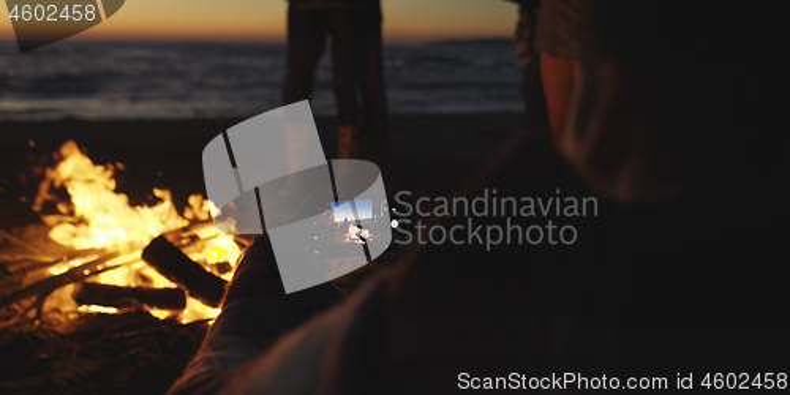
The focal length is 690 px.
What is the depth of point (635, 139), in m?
1.106
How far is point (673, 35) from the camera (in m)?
1.085
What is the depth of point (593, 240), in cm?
109.6
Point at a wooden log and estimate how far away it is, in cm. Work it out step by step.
Location: (130, 296)
Edge pixels: (75, 293), (185, 299)
Apparent span = √((185 - 75)² + (299 - 293)²) = 110 px
Real span ≈ 40.0 cm
Depth = focal length × real span / apparent span = 690 × 40.0 / 110 = 250.9 cm
